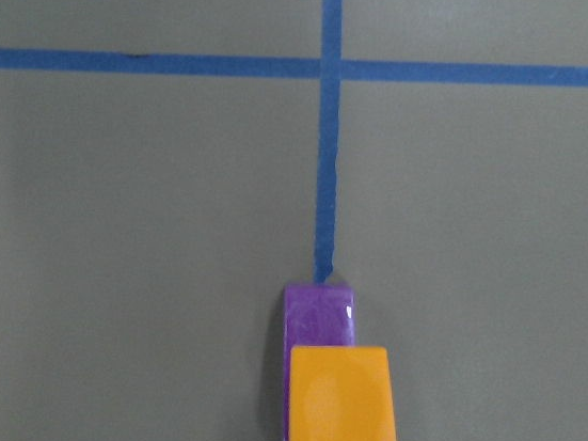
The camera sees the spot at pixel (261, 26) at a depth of 24 centimeters.
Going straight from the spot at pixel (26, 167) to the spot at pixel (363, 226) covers 17 centimeters.
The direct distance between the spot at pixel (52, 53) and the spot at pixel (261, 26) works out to 10 centimeters.
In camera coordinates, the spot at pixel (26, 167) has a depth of 24 centimeters.
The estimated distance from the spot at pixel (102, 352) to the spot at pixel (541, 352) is 22 centimeters.
